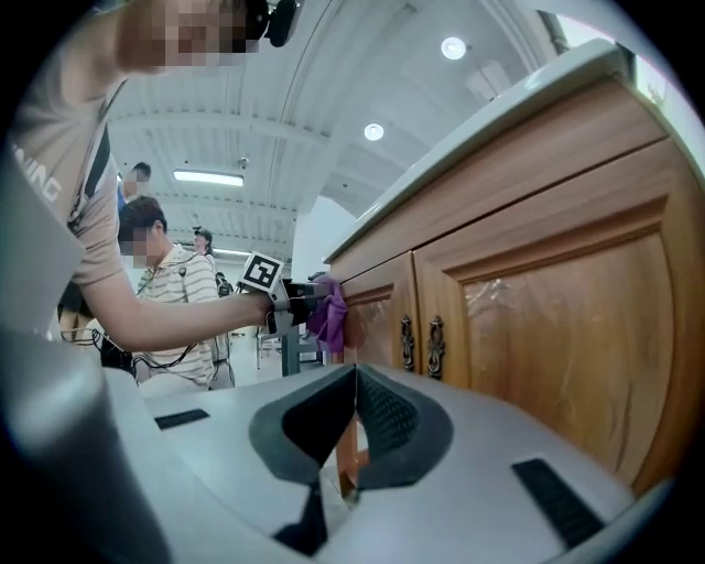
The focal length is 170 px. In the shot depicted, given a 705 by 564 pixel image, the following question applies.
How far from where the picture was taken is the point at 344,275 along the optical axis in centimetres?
37.0

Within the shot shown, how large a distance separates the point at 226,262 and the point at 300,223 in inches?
145.68

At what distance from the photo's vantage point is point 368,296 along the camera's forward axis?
285mm

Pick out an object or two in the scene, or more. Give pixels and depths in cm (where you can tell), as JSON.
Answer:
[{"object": "doors", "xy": [552, 320]}, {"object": "handles", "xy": [435, 348], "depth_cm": 15.2}]

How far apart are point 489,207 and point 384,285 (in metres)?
0.165

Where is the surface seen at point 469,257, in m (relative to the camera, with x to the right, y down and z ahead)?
(0.106, -0.023, 0.137)

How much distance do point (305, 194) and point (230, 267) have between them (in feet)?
13.551

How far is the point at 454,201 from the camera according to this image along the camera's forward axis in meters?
0.151

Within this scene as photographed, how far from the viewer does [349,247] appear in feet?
1.165

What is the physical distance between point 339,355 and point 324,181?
2680mm

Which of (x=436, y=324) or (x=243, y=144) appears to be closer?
(x=436, y=324)

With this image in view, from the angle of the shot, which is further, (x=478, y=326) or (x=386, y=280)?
(x=386, y=280)

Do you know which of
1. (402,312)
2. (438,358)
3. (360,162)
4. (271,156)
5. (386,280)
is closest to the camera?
(438,358)

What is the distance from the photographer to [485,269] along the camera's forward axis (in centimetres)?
12.5

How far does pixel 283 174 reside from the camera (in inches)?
94.36

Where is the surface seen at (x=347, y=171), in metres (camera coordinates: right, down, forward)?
(-0.351, -4.314, 5.773)

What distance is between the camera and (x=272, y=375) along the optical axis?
158.9 cm

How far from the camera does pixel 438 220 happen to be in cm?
16.8
